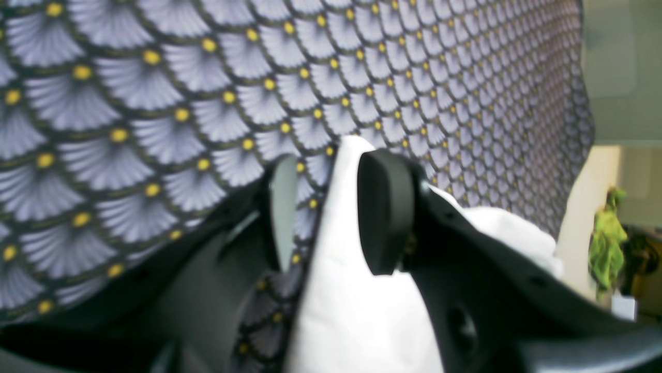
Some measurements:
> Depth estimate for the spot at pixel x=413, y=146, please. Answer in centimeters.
Maybe 25.8 centimeters.
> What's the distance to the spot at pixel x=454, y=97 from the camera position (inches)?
I'd say 11.5 inches.
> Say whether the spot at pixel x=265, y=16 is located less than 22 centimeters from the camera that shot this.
Yes.
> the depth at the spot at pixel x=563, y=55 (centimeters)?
Looks like 51.4 centimeters.
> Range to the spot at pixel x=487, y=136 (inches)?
The depth is 13.5 inches.
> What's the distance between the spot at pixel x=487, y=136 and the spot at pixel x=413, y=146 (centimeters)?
14.6 centimeters or so.
